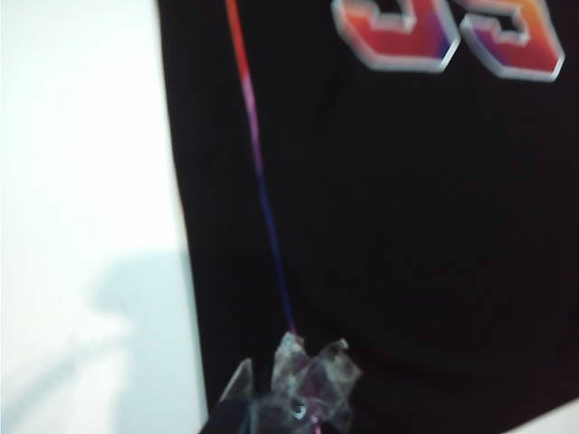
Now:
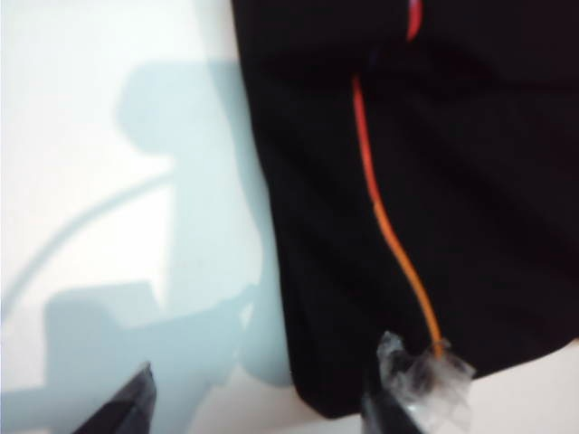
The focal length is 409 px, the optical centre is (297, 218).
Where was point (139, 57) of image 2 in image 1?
[93, 67]
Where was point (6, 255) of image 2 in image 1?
out of view
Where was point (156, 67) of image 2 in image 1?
[104, 74]
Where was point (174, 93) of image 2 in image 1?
[115, 90]
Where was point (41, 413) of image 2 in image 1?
out of view
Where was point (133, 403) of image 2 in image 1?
on the gripper
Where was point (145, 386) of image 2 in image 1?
on the gripper
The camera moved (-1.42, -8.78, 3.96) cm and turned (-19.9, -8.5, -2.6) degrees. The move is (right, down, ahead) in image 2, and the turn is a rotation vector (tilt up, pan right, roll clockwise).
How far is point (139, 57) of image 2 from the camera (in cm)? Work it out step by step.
In image 1: (93, 67)
Lens distortion: small
With the camera's turn undone = (93, 67) rotated by (19.9, 8.5, 2.6) degrees = (141, -119)
Parallax in y = -119 - 57 = -176 px
Pixels from centre = -119 - 218 = -337 px
Depth = (focal length * move down - pixels from centre * move ahead) / parallax = (409 * (-8.78) - (-337) * 3.96) / (-176) = (-3591.02 - (-1334.52)) / (-176) = -2256.5 / (-176) = 12.8 cm
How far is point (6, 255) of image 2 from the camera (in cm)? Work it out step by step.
In image 1: out of view, so can't triangulate
Depth by eye: about 12.4 cm
